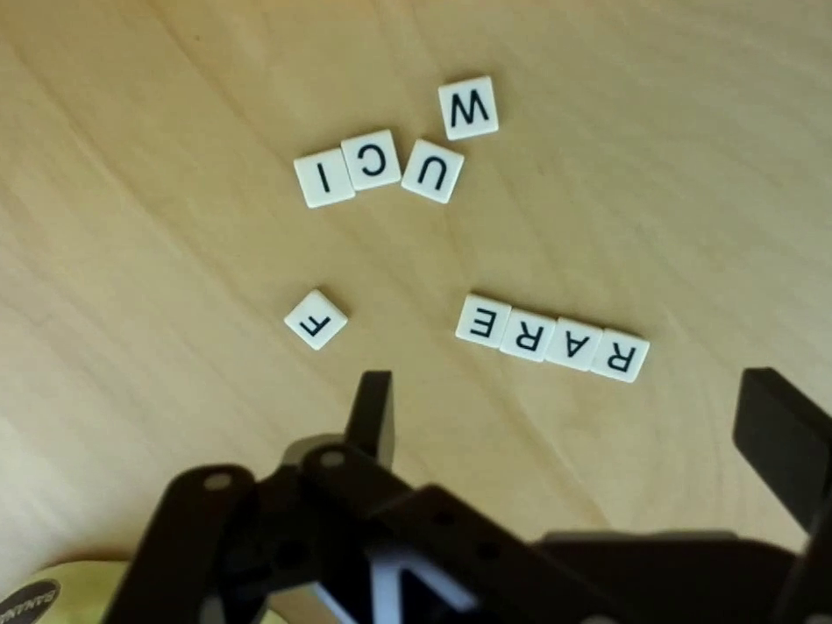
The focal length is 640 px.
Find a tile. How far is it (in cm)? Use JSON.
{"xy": [316, 320], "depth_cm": 25.8}
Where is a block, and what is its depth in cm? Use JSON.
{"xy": [468, 108], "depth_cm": 22.6}
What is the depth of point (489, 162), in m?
0.24
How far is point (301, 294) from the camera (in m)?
0.26
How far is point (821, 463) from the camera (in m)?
0.13
